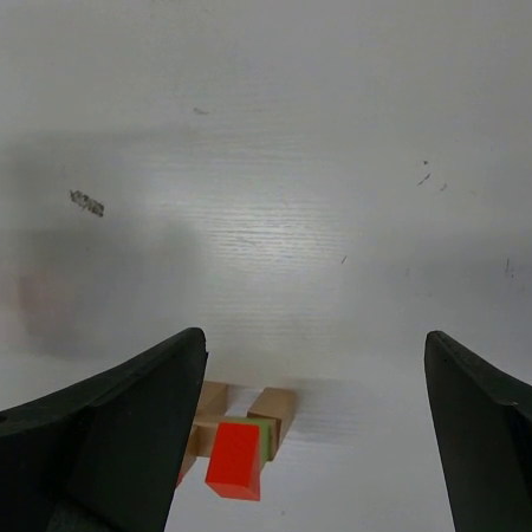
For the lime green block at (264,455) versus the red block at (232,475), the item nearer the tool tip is the red block.
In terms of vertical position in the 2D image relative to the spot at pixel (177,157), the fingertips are further down.
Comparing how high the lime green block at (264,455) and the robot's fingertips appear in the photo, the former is lower.
